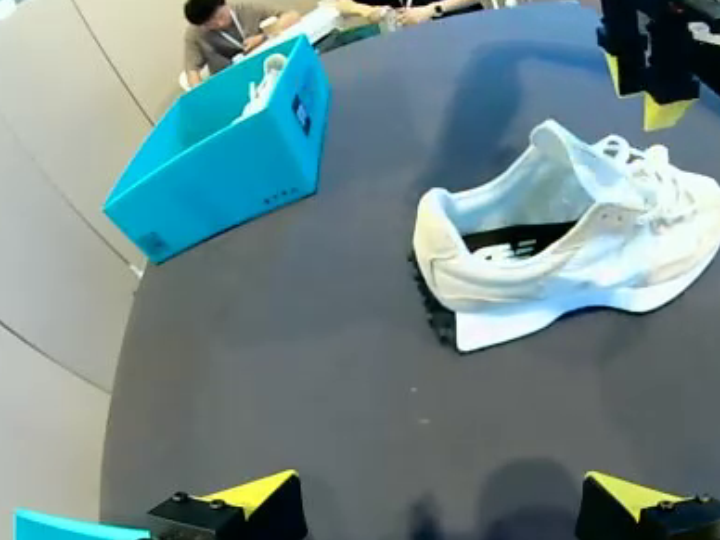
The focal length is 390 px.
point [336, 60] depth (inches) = 34.5
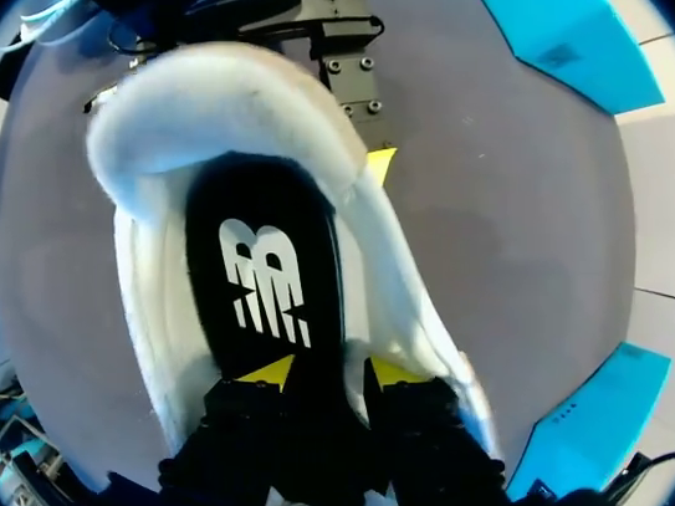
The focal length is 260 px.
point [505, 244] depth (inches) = 6.6
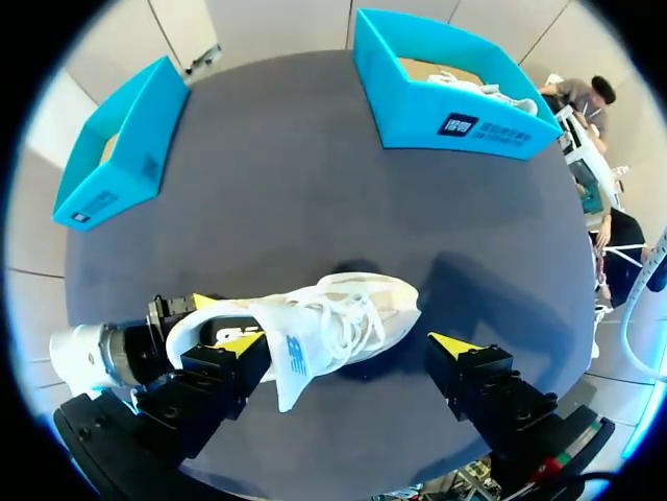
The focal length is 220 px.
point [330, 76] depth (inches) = 13.2
